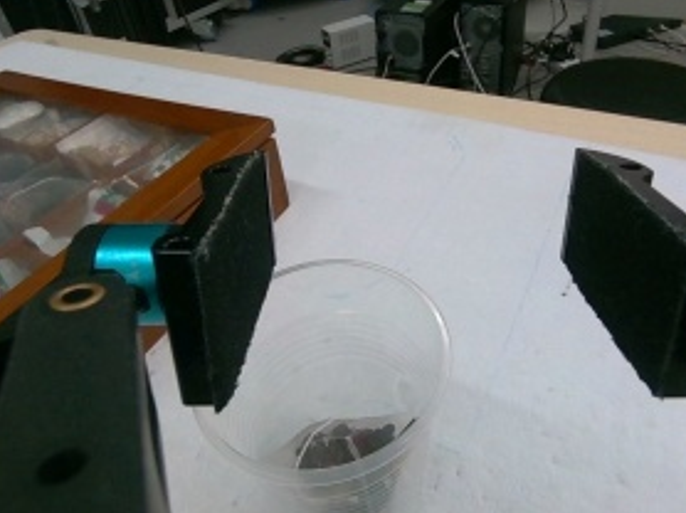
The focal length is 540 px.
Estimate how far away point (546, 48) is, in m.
1.960
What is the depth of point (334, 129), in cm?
42.0
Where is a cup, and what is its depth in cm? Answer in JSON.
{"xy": [329, 381], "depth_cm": 18.9}
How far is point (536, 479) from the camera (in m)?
0.202
